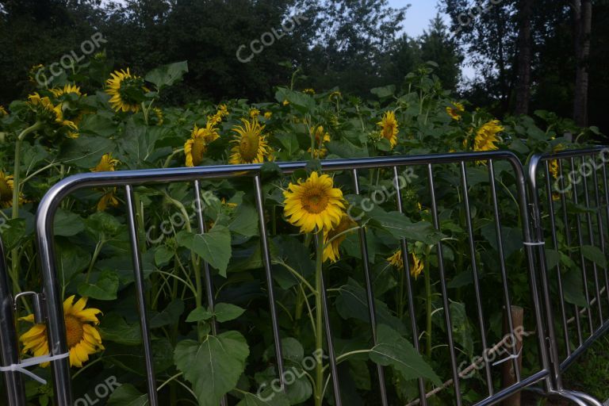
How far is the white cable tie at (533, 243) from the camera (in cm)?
277.5
